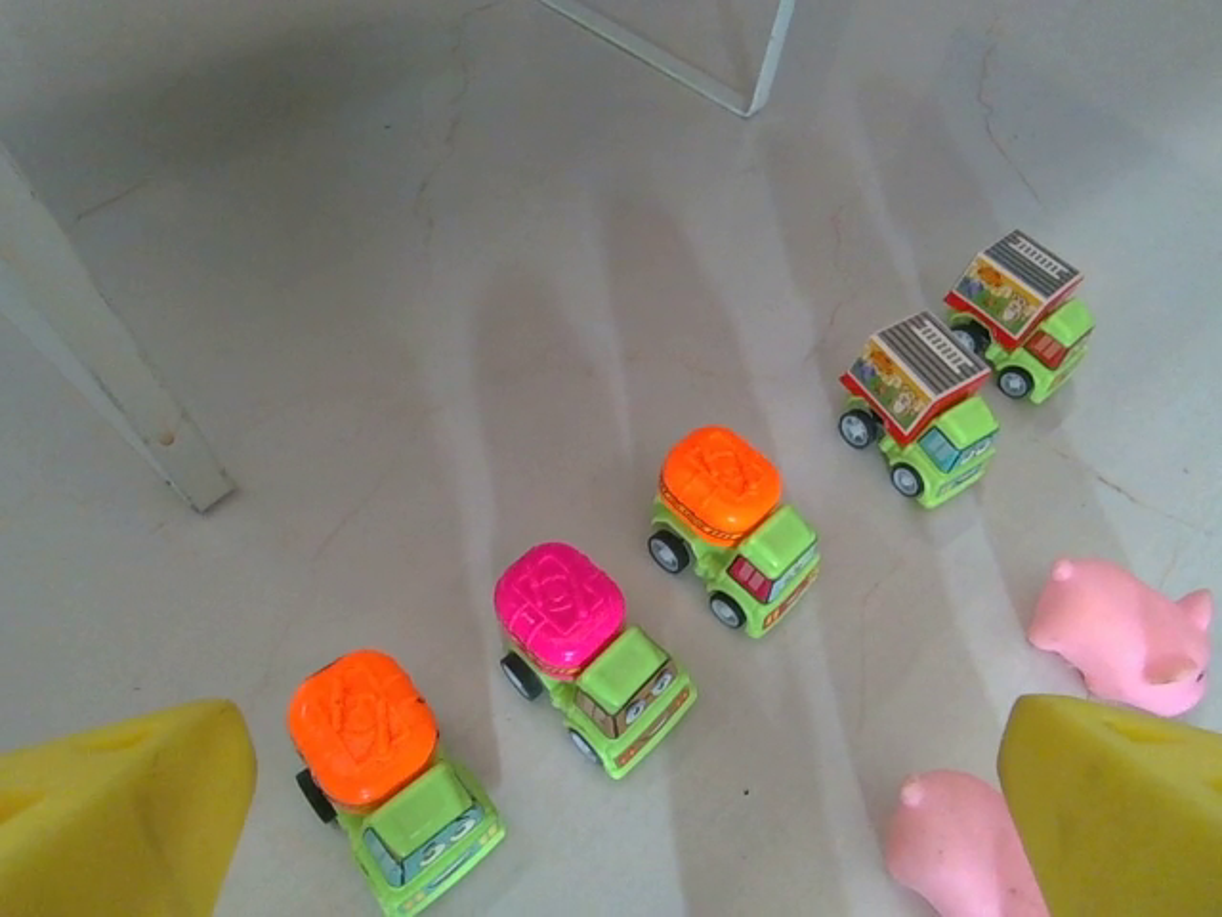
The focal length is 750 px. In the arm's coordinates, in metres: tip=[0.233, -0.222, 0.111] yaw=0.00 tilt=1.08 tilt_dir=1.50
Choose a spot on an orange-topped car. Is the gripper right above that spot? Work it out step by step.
Orange-topped car: pixel (722, 516)
Going straight down, the gripper lands at: (572, 854)
Offset right in the picture ≈ 0.033 m
Offset up in the picture ≈ 0.071 m
Picture right, in the arm's axes = (cos(yaw), sin(yaw)) = (cos(0.00), sin(0.00)) = (1.000, 0.000)
Picture up, in the arm's axes = (-sin(yaw), cos(yaw)) = (0.000, 1.000)
Move = offset right × picture right + offset up × picture up = 0.033 × (1.000, 0.000) + 0.071 × (0.000, 1.000) = (0.033, 0.071) m
Target = tip + move = (0.233, -0.222) + (0.033, 0.071) = (0.266, -0.151) m
Distance to move = √(0.033² + 0.071²) = 0.078 m
Lined up (within 0.02 m)? 0.078 ≥ 0.02, so no
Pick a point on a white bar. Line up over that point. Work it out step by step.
White bar: pixel (69, 319)
Going straight down, the gripper lands at: (572, 854)
Offset right in the picture ≈ -0.107 m
Offset up in the picture ≈ 0.081 m
Picture right, in the arm's axes = (cos(yaw), sin(yaw)) = (cos(0.00), sin(0.00)) = (1.000, 0.000)
Picture up, in the arm's axes = (-sin(yaw), cos(yaw)) = (0.000, 1.000)
Move = offset right × picture right + offset up × picture up = -0.107 × (1.000, 0.000) + 0.081 × (0.000, 1.000) = (-0.107, 0.081) m
Target = tip + move = (0.233, -0.222) + (-0.107, 0.081) = (0.126, -0.141) m
Distance to move = √((-0.107)² + 0.081²) = 0.134 m
Lined up already (within 0.02 m)? 0.134 ≥ 0.02, so no
